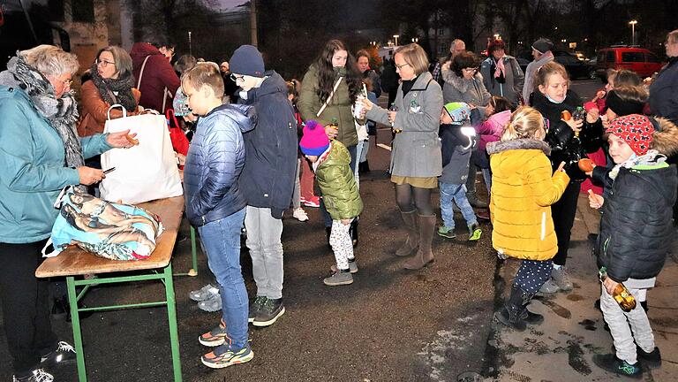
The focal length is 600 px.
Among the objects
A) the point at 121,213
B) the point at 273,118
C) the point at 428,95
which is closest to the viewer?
the point at 121,213

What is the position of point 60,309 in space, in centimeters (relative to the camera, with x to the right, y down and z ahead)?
(-226, 96, 484)

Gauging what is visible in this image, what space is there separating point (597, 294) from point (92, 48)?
30.2m

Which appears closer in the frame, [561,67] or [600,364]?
[600,364]

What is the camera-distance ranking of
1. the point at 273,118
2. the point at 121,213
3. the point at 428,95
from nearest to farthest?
the point at 121,213
the point at 273,118
the point at 428,95

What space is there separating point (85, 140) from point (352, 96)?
8.31 feet

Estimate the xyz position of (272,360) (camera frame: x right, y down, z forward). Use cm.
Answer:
(-46, 115, 406)

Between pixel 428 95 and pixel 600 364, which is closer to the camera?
pixel 600 364

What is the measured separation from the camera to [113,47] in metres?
5.73

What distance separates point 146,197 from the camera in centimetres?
445

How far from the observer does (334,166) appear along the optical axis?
16.5 ft

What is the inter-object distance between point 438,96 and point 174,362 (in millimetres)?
3045

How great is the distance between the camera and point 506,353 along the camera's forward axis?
4090mm

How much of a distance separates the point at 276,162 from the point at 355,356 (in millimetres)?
1456

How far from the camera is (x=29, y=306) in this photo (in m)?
3.69

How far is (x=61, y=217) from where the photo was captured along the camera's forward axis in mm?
3369

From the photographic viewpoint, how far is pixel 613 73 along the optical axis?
5879 millimetres

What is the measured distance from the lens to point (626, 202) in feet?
11.5

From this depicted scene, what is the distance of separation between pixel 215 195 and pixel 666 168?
8.79ft

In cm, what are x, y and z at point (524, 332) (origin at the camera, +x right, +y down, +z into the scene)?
(137, 104, 438)

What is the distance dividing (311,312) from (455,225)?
2.76m

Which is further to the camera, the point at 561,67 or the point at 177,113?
the point at 177,113

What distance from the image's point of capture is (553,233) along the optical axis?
14.1 feet
